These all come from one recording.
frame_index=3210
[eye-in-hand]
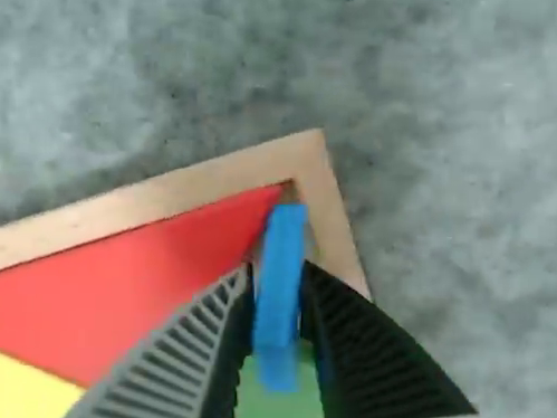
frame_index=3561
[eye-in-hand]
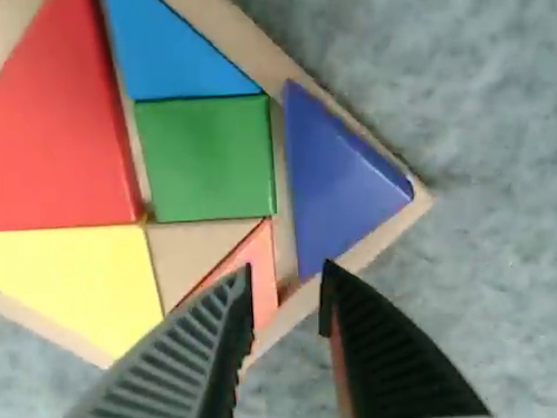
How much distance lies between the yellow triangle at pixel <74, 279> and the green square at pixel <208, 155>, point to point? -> Approximately 0.060 m
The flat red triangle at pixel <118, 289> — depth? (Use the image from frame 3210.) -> Approximately 0.127 m
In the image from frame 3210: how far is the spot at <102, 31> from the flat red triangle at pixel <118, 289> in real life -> Approximately 0.061 m
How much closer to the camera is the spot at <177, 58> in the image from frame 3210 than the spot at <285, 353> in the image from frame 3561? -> 0.063 m
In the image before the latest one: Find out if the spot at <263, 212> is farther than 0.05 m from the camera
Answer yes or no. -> Yes
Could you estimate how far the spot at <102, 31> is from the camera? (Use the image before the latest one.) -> Approximately 0.118 m
